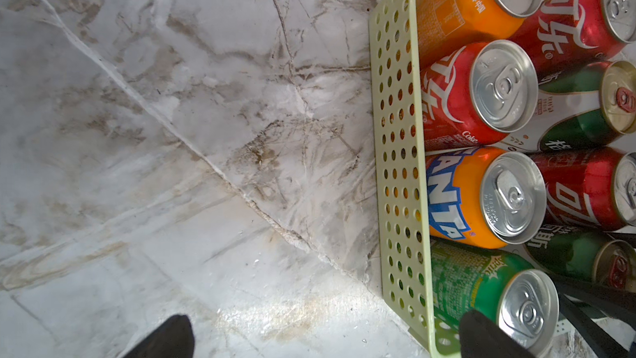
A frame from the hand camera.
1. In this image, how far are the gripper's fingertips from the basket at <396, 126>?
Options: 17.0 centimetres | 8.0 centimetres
17.0 centimetres
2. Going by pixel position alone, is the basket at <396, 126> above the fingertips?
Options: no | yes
yes
